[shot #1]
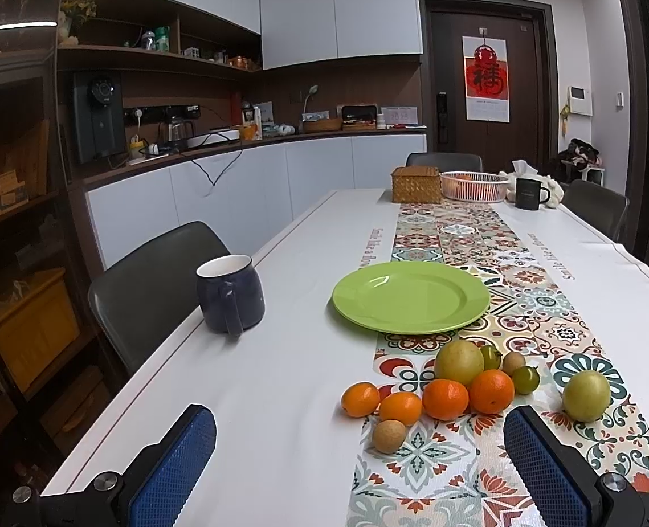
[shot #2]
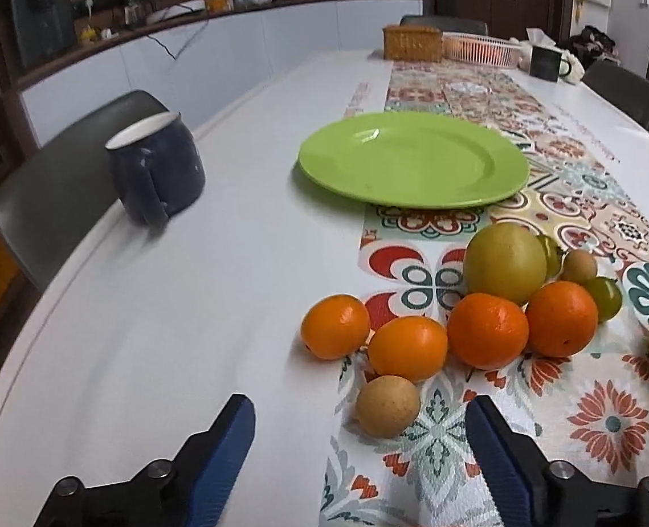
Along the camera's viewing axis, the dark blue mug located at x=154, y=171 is 0.276 meters out.
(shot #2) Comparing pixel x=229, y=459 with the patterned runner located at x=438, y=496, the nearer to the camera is pixel x=229, y=459.
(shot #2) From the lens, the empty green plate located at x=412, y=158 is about 0.330 meters away.
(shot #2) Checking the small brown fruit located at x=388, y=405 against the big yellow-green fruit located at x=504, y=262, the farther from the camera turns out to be the big yellow-green fruit.
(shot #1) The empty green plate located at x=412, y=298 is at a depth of 0.486 meters.
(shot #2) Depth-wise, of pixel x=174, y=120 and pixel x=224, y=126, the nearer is pixel x=174, y=120.
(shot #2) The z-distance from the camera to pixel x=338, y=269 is 0.229 meters.
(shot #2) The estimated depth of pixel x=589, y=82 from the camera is 0.729 meters.
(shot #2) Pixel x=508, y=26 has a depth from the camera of 1.732 meters.
